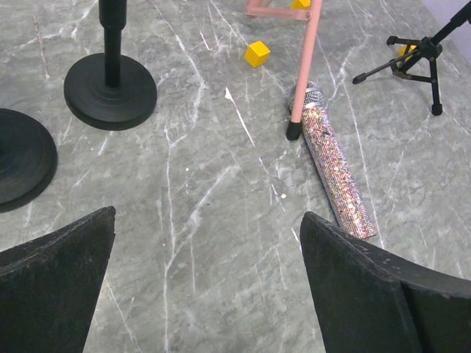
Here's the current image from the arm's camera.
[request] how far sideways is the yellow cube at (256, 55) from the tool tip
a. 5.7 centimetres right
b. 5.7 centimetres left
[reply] a
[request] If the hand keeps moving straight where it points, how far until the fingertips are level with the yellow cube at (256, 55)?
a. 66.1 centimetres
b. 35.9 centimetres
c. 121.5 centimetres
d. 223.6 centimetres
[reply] b
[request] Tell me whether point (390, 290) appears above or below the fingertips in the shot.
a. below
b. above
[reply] a
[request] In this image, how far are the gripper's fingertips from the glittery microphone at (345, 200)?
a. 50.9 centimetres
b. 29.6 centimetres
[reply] b
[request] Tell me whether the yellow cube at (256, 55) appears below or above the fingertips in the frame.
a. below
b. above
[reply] b
